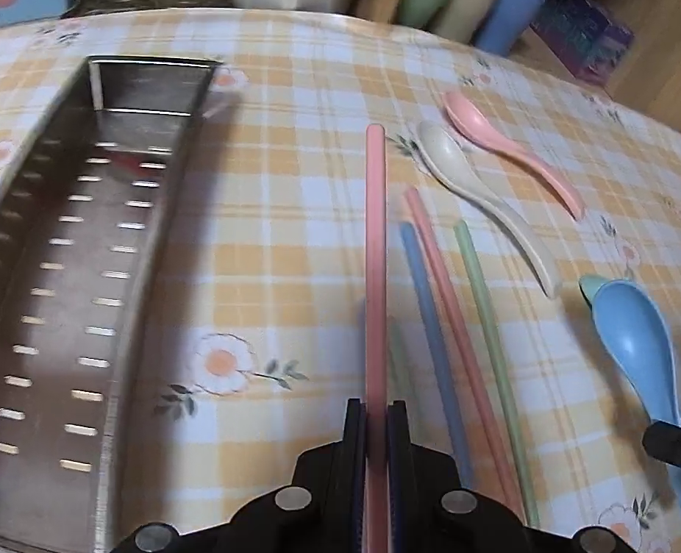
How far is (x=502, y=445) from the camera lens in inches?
7.90

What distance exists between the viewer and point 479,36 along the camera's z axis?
511 mm

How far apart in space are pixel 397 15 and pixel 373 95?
159 millimetres

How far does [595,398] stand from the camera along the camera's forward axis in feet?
0.751

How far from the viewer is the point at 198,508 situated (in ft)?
0.518

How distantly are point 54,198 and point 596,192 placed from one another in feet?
1.368

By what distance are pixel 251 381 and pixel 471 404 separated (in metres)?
0.106

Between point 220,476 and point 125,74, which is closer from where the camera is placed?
point 220,476

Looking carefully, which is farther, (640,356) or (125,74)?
(125,74)

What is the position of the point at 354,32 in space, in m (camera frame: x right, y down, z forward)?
(0.009, -0.235, 0.391)

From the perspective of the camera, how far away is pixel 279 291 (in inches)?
8.83

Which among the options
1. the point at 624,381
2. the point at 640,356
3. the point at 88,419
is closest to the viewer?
the point at 88,419

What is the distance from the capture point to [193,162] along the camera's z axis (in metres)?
0.262

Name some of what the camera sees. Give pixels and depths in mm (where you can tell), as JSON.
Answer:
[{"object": "blue spoon", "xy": [635, 337], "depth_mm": 190}, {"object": "long pink chopstick", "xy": [376, 248]}]

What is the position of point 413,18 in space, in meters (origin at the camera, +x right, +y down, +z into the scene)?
(0.074, -0.280, 0.428)

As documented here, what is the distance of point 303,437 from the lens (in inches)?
7.29

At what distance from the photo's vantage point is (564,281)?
0.909 feet

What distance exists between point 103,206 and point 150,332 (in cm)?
8.6
